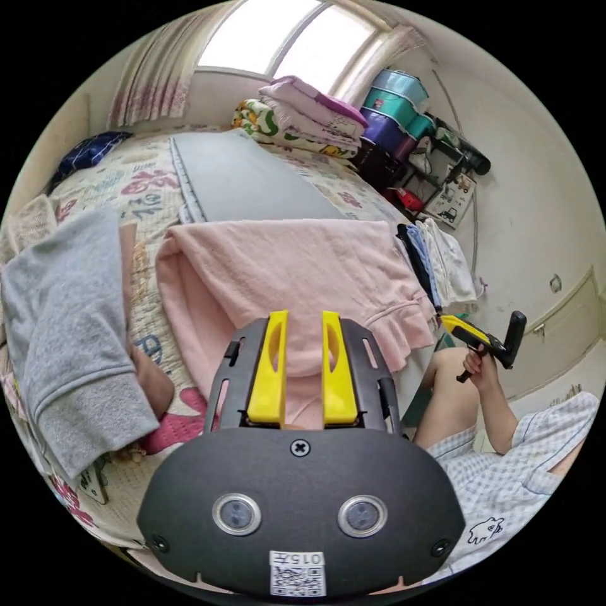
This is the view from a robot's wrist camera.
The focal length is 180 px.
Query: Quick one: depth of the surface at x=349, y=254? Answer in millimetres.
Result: 439 millimetres from the camera.
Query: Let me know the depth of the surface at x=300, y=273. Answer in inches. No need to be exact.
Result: The camera is 13 inches from the surface at x=300, y=273.
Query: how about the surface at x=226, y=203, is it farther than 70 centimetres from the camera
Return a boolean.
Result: false
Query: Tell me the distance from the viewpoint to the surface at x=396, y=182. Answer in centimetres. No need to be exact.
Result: 206 centimetres.
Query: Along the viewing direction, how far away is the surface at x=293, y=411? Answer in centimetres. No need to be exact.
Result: I'd estimate 25 centimetres.
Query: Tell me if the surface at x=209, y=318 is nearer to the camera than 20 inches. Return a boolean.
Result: true
